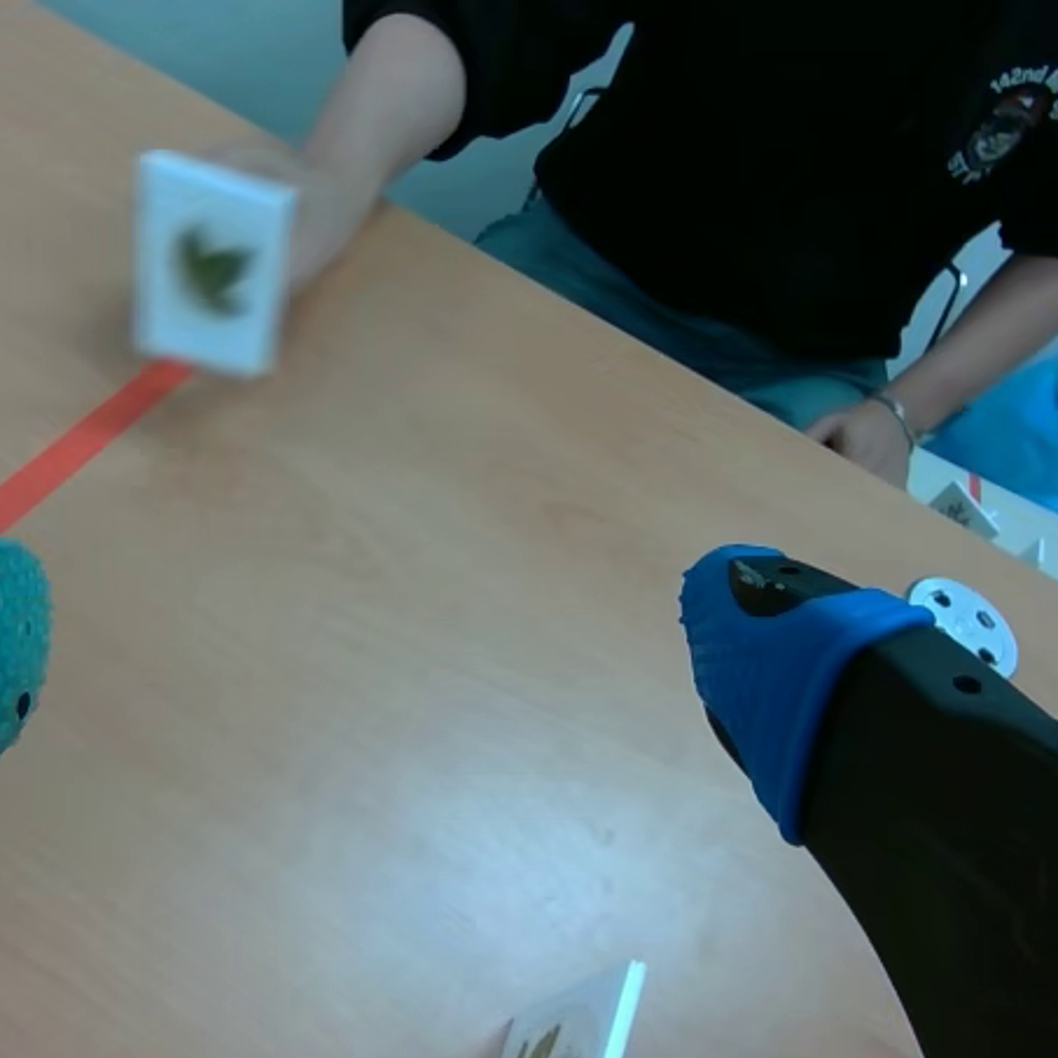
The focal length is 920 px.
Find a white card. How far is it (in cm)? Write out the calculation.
Position in the image: (213, 223)
Endpoints: (196, 363), (219, 165)
Apparent size = √((219 - 196)² + (363 - 165)²) = 199 px
Actual size ≈ 9.3 cm
Distance = focal length · actual size / apparent size = 920 · 9.3 / 199 = 43.0 cm
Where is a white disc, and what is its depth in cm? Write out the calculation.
Position in the image: (970, 620)
Endpoints: (920, 580), (1017, 657)
Apparent size = √((1017 - 920)² + (657 - 580)²) = 124 px
Actual size ≈ 7.7 cm
Distance = focal length · actual size / apparent size = 920 · 7.7 / 124 = 57.1 cm
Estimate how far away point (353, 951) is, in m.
0.354
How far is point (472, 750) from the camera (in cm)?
42.2
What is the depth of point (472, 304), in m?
0.625
